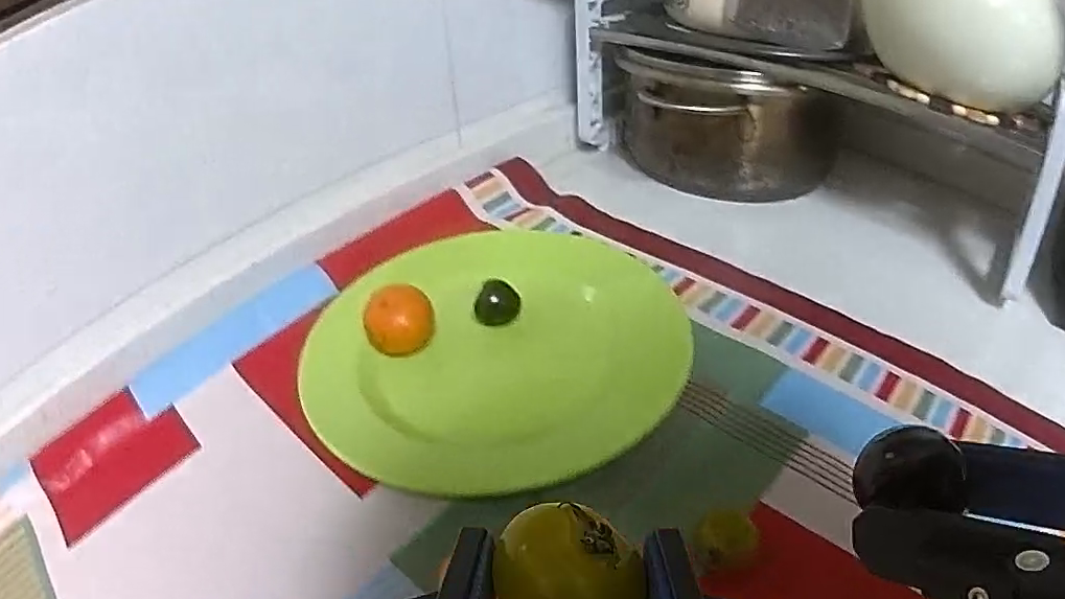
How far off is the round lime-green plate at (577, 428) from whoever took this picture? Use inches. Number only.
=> 12.3
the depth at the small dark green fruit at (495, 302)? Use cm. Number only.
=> 37.1
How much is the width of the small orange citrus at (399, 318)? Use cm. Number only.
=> 4.2
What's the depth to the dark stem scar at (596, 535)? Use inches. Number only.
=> 4.3
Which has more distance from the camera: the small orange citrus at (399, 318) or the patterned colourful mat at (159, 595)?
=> small orange citrus
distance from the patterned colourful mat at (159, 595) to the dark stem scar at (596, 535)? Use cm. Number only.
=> 26.3
